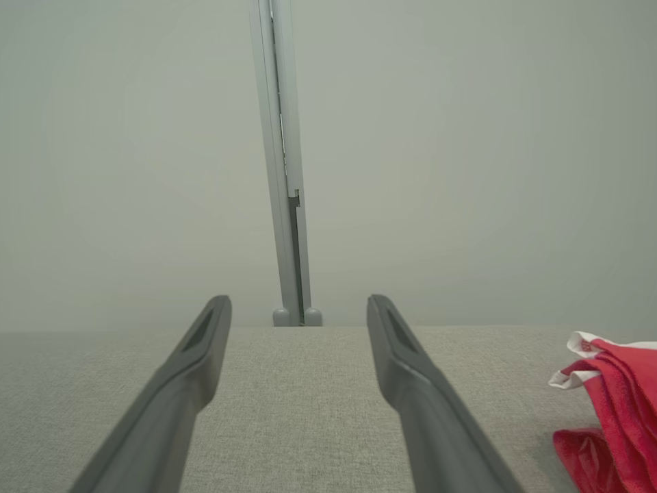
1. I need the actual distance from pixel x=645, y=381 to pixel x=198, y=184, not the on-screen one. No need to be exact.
0.69 meters
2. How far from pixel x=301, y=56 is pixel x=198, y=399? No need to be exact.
0.66 meters
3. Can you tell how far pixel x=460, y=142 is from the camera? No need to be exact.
0.64 meters
